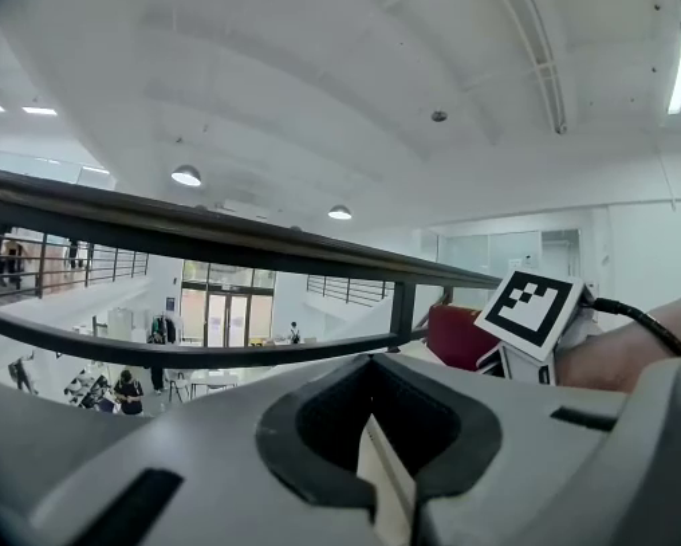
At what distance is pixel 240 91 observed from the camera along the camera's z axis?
2.55 meters

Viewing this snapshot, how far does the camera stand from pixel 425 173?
3.98 meters

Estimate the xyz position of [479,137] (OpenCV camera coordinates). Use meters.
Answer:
(2.547, -2.530, 2.772)

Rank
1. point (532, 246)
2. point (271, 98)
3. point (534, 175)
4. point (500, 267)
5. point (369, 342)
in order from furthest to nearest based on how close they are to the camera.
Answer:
point (500, 267), point (532, 246), point (271, 98), point (534, 175), point (369, 342)

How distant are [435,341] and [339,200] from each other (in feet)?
21.01

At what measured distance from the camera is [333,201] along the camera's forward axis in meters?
6.42

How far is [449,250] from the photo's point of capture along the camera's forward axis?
17.839 feet

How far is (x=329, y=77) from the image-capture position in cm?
225.2

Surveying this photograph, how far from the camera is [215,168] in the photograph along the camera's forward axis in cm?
478.4

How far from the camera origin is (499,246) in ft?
13.83

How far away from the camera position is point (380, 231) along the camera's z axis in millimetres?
5654

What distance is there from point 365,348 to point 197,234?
433 mm

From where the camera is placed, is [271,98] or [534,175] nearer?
[534,175]

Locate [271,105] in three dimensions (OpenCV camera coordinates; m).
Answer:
(-1.320, -2.938, 2.891)

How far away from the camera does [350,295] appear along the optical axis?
6.28 m

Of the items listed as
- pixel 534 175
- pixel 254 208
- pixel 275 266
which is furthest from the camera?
pixel 254 208

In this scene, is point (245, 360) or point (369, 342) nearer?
point (245, 360)

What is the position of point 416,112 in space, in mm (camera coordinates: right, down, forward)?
(1204, -2687, 2630)

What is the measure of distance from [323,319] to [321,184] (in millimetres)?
5310

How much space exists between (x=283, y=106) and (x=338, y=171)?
2.12m

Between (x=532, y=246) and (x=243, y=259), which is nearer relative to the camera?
(x=243, y=259)

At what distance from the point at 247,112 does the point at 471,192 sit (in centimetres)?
453.7

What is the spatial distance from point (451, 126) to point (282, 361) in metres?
4.17
